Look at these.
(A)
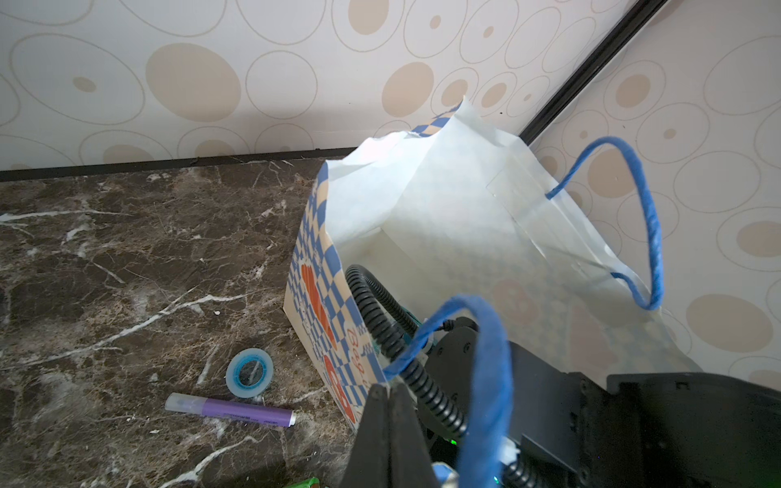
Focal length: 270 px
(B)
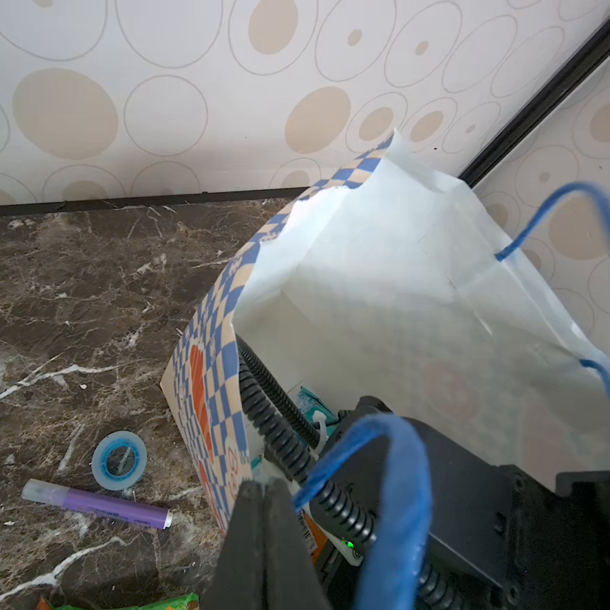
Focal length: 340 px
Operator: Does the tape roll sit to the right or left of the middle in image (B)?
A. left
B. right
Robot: A. left
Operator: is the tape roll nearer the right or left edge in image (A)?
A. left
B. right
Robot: A. left
